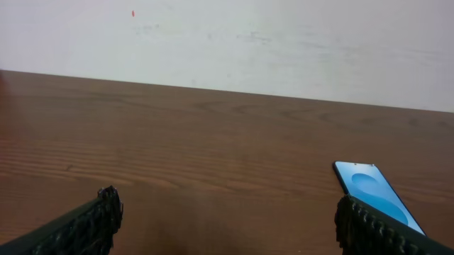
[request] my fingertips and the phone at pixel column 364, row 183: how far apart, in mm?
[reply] 331
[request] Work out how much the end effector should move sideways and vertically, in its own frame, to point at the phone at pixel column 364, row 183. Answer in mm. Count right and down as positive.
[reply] (207, 157)
